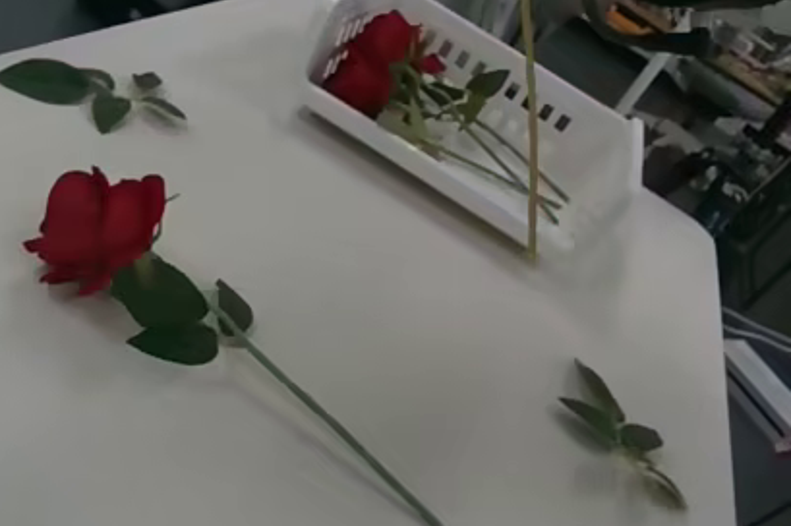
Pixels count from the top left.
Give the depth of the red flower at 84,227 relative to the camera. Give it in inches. 17.2 in
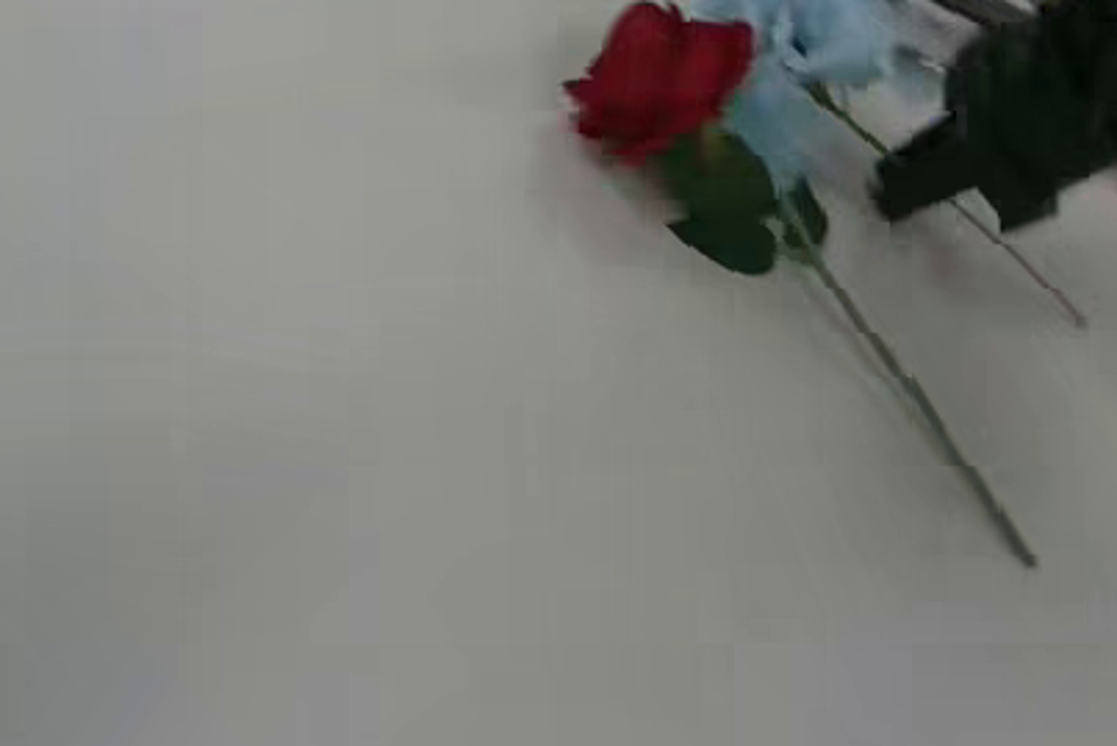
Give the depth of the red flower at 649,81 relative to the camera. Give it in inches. 19.5 in
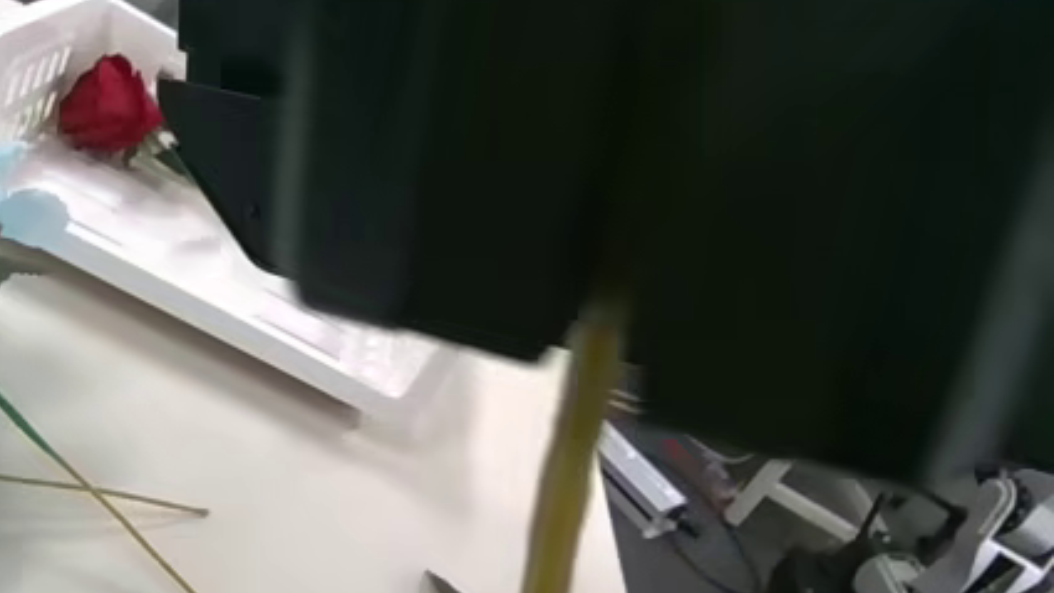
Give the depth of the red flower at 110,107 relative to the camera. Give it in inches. 29.5 in
